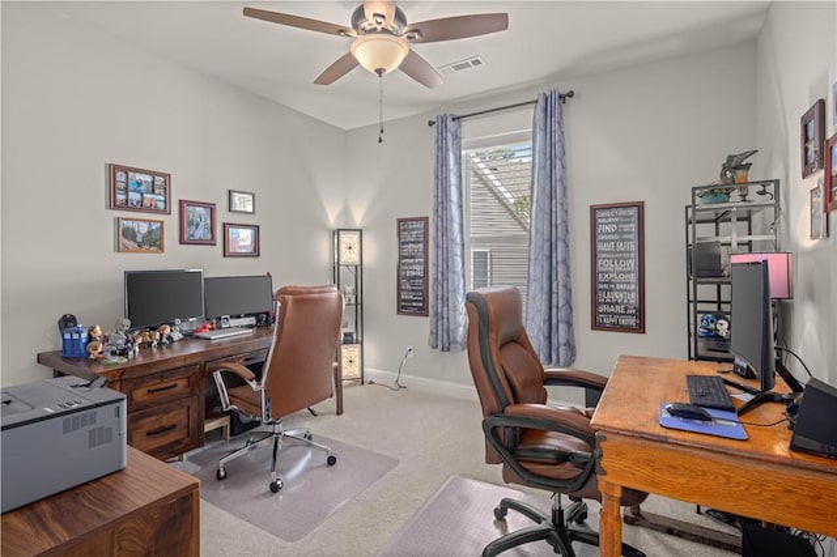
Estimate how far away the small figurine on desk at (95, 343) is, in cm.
244.6
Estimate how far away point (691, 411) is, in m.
1.325
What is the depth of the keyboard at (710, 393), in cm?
156.9
